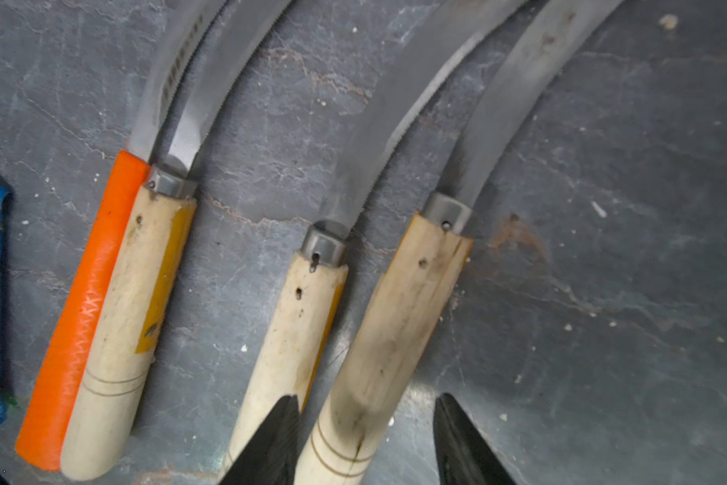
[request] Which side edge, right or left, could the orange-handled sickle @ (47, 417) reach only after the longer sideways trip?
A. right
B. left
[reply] A.
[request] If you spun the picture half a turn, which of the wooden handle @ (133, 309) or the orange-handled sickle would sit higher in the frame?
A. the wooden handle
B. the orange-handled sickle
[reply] B.
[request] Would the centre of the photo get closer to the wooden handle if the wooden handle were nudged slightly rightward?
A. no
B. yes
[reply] B.
